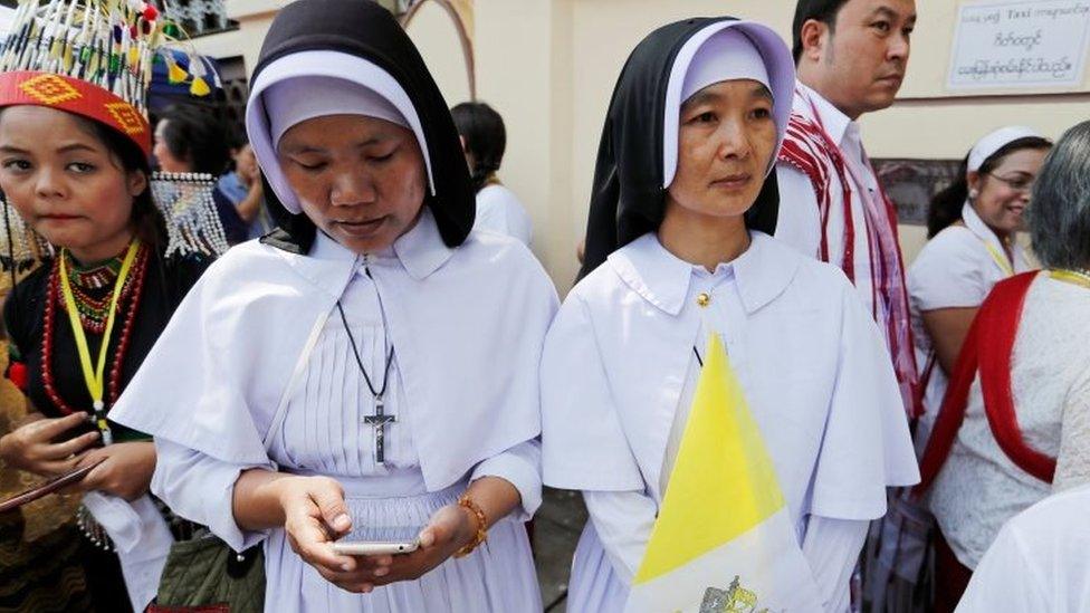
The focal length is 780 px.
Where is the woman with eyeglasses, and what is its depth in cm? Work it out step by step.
Position in the image: (945, 331)
Opposite edges: (952, 609), (985, 136)
Size in the image = √((985 − 952)² + (609 − 136)²) = 474 px
True size ≈ 110.6 cm
Distance from the camera = focal length × true size / size in the image = 780 × 110.6 / 474 = 182.0 cm
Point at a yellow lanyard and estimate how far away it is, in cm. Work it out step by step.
Position in the image: (80, 337)
Opposite edges: (103, 440), (134, 239)
Size in the image = √((134 − 103)² + (440 − 239)²) = 203 px
True size ≈ 34.4 cm
Distance from the camera = focal length × true size / size in the image = 780 × 34.4 / 203 = 132.2 cm
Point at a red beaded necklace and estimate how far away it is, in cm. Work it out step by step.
Position in the image: (122, 341)
Opposite edges: (50, 399), (142, 245)
Size in the image = √((142 − 50)² + (399 − 245)²) = 179 px
True size ≈ 31.1 cm
Distance from the camera = focal length × true size / size in the image = 780 × 31.1 / 179 = 135.5 cm
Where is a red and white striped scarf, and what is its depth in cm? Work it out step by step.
Position in the image: (878, 239)
Opposite edges: (797, 92), (920, 413)
Size in the image = √((920 − 797)² + (413 − 92)²) = 344 px
True size ≈ 69.0 cm
Distance from the camera = focal length × true size / size in the image = 780 × 69.0 / 344 = 156.5 cm
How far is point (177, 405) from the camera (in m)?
1.09
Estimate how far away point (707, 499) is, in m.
0.97
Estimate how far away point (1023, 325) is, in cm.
132.0
